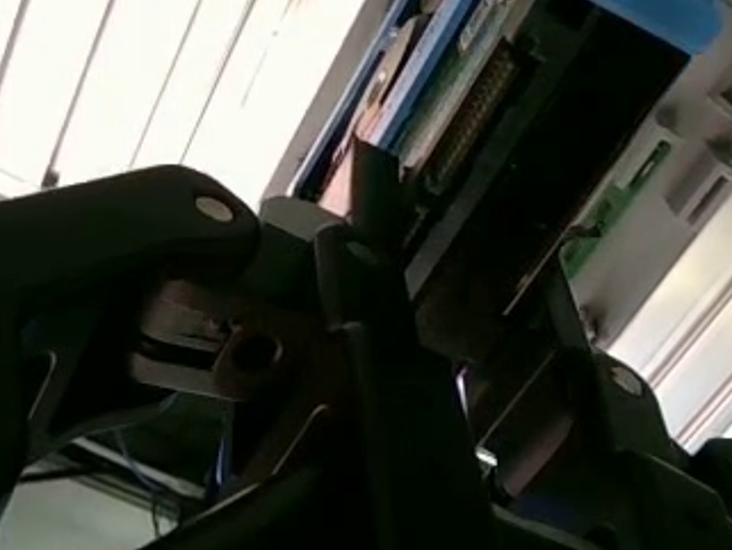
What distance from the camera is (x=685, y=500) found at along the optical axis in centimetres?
9.5

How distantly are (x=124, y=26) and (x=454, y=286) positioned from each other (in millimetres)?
369

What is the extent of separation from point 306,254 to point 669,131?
352 millimetres

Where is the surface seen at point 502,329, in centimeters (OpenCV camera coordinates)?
(2.1, 0.9, 13.9)

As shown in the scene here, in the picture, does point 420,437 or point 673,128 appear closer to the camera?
point 420,437

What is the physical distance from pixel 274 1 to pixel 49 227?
1.220 feet

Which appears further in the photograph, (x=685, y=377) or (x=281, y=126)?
(x=685, y=377)

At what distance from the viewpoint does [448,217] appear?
13.4 centimetres

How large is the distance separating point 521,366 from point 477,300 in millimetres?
12

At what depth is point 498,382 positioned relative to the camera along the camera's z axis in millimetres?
136

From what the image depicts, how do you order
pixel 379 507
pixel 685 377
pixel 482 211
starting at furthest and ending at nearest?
pixel 685 377 → pixel 482 211 → pixel 379 507

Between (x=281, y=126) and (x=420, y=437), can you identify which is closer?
(x=420, y=437)

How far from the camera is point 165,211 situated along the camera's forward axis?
10.5cm

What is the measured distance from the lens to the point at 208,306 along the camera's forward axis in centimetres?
10.5

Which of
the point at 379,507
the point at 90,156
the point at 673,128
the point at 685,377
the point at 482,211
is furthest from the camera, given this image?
the point at 685,377

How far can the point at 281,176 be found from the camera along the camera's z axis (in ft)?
1.593

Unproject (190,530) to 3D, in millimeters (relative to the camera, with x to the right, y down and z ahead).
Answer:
(-15, 21, 75)

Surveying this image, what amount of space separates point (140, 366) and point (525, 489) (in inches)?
2.11

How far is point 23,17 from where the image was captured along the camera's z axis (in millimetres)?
457

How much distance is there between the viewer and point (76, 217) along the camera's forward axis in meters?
0.098

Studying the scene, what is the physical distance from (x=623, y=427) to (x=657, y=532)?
2.3 centimetres

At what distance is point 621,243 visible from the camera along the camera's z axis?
480mm

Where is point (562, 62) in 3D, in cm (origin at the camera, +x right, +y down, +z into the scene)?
(2.7, -2.9, 12.4)
